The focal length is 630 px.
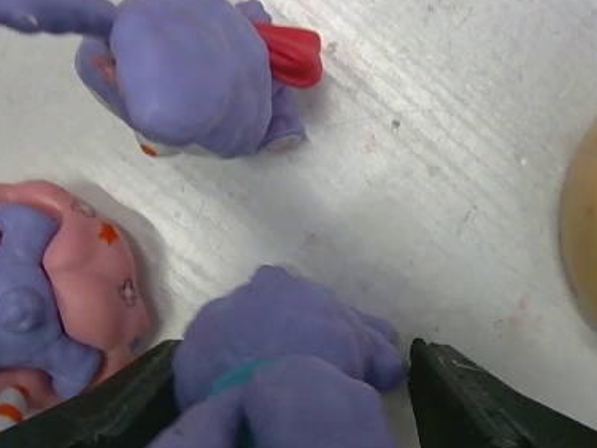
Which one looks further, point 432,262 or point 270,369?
point 432,262

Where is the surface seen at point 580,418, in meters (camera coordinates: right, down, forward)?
(0.068, 0.047, 0.146)

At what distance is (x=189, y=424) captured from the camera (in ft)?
0.293

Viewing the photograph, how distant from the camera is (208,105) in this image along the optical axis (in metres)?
0.074

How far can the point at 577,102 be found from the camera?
14.5cm

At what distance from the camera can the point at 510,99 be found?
14.7 centimetres

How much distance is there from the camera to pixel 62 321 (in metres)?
0.136

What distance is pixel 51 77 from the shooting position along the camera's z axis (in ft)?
0.526

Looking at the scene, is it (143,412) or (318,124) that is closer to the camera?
(143,412)

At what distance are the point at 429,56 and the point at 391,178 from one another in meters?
0.030

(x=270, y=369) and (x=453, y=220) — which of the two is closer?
(x=270, y=369)

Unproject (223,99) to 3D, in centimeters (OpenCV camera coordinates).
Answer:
(-0.9, -1.5, 7.7)

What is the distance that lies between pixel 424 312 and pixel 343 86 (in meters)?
0.058

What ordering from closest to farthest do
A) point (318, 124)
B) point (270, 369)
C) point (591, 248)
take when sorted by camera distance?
point (270, 369) → point (591, 248) → point (318, 124)

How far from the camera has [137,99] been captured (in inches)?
2.78

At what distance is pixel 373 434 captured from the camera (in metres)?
0.093

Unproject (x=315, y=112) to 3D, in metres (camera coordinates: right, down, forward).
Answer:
(0.004, -0.027, 0.153)

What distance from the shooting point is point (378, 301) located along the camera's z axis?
151 mm

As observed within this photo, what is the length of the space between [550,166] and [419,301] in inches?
1.73

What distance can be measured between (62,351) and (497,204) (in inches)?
4.11

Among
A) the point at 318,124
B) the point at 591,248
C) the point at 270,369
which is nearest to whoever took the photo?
the point at 270,369

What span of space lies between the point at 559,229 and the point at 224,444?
0.317 feet

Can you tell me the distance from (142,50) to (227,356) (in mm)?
58
